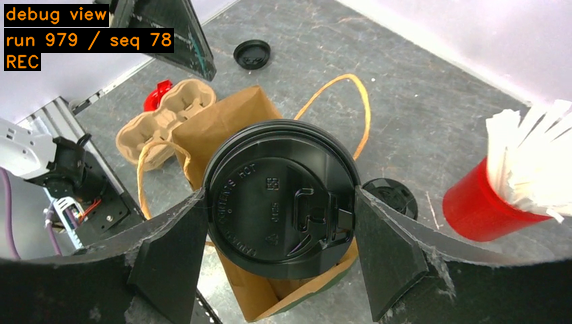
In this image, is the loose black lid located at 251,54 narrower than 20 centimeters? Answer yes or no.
Yes
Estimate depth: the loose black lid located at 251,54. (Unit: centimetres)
72.2
